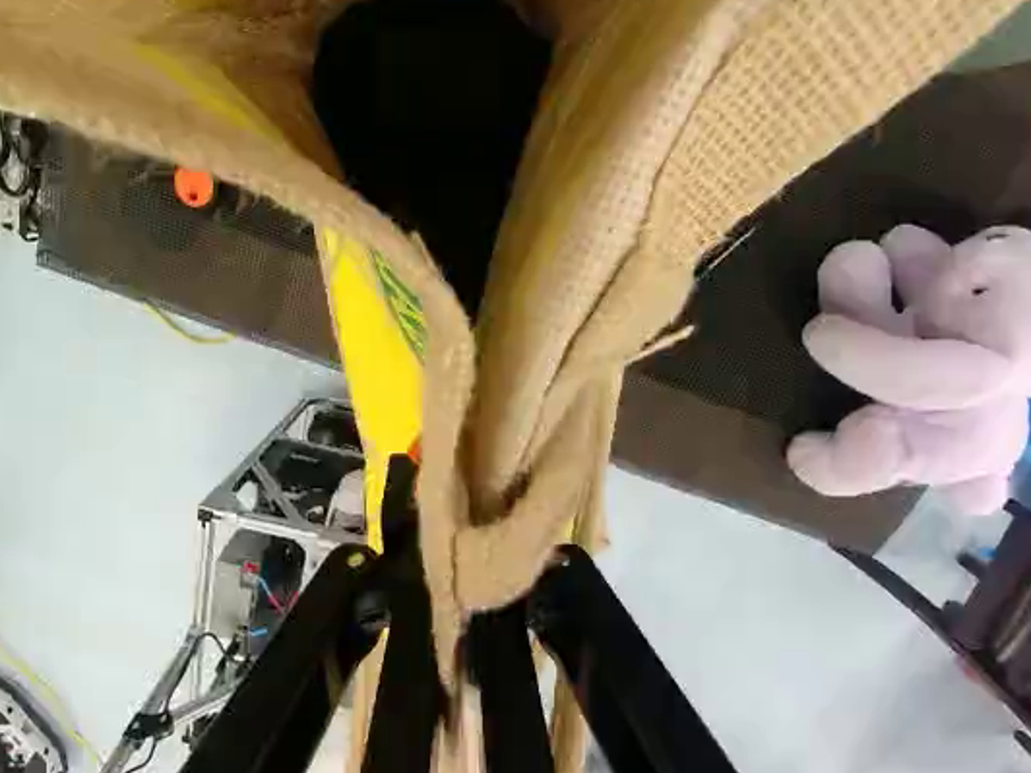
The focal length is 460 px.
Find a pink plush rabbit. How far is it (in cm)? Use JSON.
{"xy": [952, 367], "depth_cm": 34.4}
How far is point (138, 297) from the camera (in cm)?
52.7
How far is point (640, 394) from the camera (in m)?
0.543
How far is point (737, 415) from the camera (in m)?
0.547
